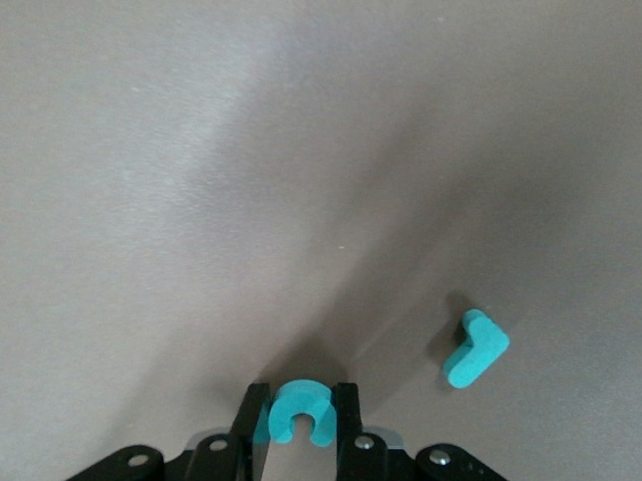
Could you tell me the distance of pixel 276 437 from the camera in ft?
0.474

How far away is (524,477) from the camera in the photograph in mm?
167

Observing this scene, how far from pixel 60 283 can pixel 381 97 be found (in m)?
0.125

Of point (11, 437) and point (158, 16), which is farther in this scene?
point (11, 437)

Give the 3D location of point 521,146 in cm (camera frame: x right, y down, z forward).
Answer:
(6.6, -3.1, 14.3)

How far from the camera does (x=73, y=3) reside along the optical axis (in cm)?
13.5

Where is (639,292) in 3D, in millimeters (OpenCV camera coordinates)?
(113, 19, 152)

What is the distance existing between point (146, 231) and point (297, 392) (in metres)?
0.073

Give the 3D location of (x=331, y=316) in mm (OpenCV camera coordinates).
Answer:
(4, 27, 154)

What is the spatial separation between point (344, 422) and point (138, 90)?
0.121 meters

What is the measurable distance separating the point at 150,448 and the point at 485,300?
0.114 meters

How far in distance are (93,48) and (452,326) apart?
0.489 feet

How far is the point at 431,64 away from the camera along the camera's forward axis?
0.453ft

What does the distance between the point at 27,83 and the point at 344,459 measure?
146 millimetres

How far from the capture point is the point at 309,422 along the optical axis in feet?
0.532

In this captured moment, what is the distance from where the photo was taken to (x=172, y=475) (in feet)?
0.366

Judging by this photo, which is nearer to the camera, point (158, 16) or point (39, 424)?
point (158, 16)

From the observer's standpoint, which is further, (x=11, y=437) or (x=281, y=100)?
(x=11, y=437)

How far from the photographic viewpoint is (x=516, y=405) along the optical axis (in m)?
0.161

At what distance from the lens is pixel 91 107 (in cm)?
14.1

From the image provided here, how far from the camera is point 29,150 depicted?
14.3 centimetres
